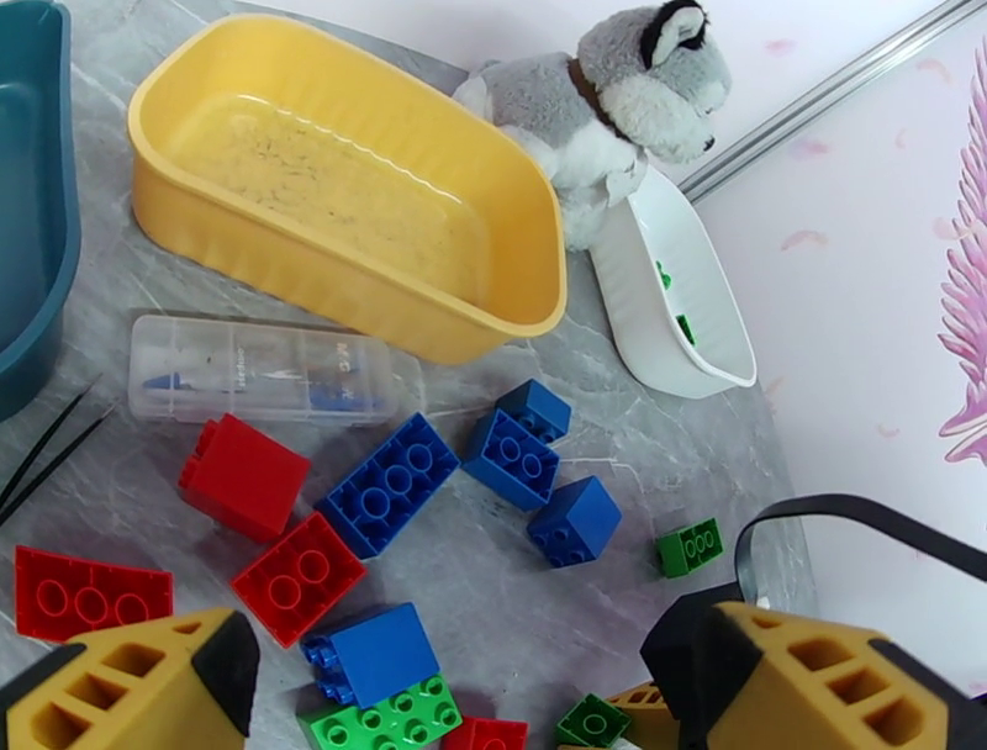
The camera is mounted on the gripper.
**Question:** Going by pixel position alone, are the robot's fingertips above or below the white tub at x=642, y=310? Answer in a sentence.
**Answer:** The robot's fingertips appear below the white tub at x=642, y=310 in the photo.

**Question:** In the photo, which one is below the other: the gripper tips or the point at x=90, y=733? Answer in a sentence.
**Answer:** The point at x=90, y=733 appears below the gripper tips in the photo.

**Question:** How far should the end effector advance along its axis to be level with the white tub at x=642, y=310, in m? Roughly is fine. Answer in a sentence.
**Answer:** In the pointing direction, the distance still to close between the jaws and the white tub at x=642, y=310 is 0.30 m.

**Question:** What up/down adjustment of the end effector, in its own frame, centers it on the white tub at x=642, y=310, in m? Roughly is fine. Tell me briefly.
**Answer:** The gripper should go 0.04 m down.

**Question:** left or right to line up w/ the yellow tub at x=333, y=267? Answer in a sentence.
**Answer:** Aligning the TCP with the yellow tub at x=333, y=267 requires a shift to the left.

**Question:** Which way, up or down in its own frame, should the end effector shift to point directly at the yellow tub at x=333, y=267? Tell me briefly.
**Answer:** It's up in the gripper's frame.

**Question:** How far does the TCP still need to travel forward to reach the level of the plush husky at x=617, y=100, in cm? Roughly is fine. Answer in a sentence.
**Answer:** Along where the gripper points, the separation between its tips and the plush husky at x=617, y=100 is 28 cm.

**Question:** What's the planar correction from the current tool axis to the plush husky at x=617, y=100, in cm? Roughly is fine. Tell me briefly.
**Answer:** Go 9 cm to the right and 12 cm up.

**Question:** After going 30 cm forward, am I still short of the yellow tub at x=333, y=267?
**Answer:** No

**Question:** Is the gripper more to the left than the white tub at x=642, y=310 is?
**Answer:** Yes

